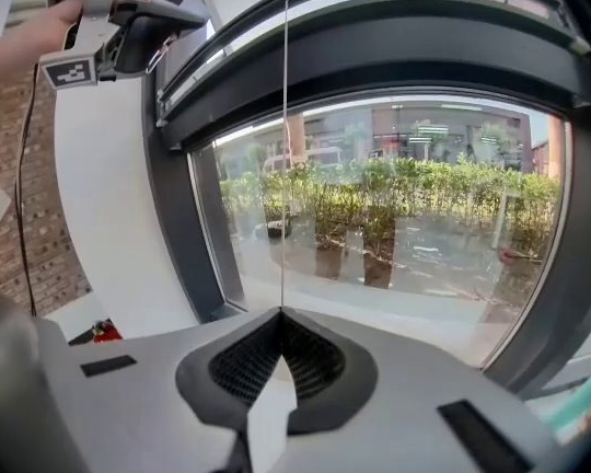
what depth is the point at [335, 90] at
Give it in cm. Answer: approx. 18.8 cm
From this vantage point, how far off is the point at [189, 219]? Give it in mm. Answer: approx. 457 mm
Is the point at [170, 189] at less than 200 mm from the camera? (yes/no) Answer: no
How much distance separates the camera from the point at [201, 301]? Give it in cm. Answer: approx. 51.7 cm
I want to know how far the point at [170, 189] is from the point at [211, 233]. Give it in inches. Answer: approx. 7.6 in
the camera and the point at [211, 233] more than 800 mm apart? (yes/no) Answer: no
